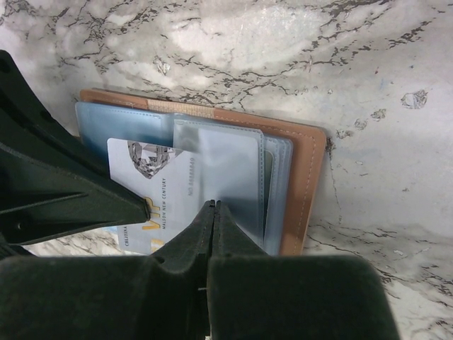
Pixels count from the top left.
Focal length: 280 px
Someone who gets it wrong says the pale card at <138, 185> is on which side of the gripper in the camera view, left or right? Answer: Right
To set a sponge in the same half of the image as the pale card at <138, 185>, should the robot put it in the right or left half? Answer: Left
